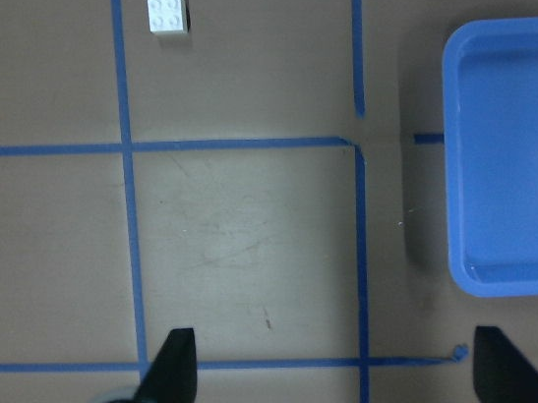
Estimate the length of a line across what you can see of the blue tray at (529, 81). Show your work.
True span ≈ 23.3 cm
Edges: (528, 19), (528, 294)
Apparent span = 294 - 19 = 275 px
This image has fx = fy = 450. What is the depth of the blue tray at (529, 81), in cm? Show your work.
Depth = focal length · true span / apparent span = 450 · 23.3 / 275 = 38.1 cm
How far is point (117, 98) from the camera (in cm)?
41.1
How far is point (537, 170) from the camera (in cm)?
41.1
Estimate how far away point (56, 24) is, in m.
0.404
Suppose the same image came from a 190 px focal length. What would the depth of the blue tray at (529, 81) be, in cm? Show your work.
Depth = focal length · true span / apparent span = 190 · 23.3 / 275 = 16.1 cm
